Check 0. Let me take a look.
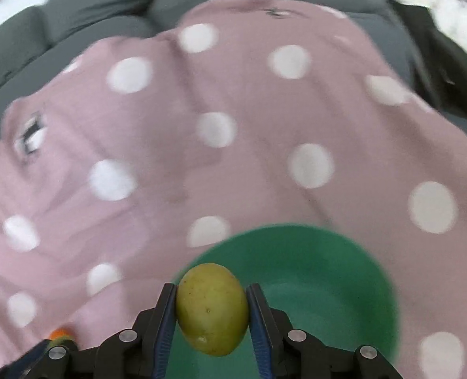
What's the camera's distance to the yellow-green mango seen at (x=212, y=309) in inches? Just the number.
3.5
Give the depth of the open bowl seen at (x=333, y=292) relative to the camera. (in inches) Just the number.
8.4
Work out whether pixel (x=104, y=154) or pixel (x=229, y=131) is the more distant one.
pixel (x=229, y=131)
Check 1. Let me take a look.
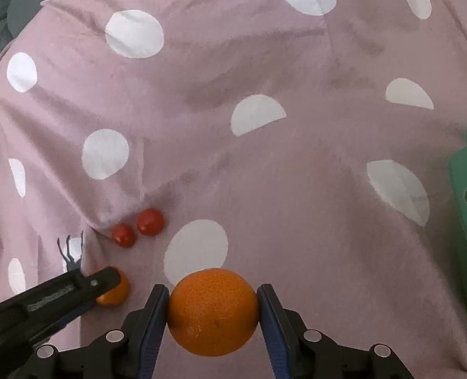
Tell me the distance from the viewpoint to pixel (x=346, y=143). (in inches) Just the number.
7.4
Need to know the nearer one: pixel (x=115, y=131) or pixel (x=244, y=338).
pixel (x=244, y=338)
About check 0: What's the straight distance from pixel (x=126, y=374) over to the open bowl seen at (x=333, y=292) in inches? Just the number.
8.5
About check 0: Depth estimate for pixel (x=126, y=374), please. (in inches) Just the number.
2.0
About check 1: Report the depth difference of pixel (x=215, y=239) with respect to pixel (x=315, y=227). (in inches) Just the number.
1.5
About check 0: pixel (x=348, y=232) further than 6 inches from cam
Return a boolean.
True
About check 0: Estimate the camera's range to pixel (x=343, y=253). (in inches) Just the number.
7.7
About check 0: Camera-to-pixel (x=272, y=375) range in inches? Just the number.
2.3
